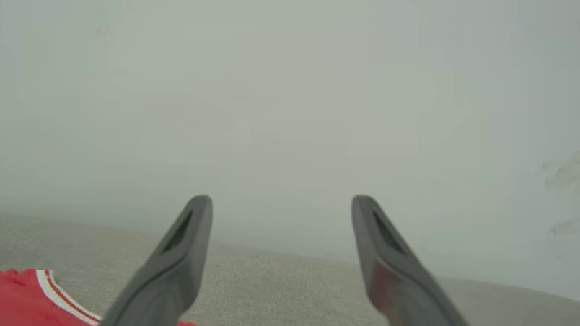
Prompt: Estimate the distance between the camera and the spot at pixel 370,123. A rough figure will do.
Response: 0.54 m

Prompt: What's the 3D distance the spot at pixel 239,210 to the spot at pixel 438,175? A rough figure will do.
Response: 0.33 m

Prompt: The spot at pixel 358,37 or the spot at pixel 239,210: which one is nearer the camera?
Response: The spot at pixel 358,37

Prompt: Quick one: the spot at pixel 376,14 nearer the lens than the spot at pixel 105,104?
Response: Yes

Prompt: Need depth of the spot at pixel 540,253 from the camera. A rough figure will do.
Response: 0.56 m

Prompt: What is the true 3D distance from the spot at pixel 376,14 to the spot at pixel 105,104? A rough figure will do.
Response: 0.45 m

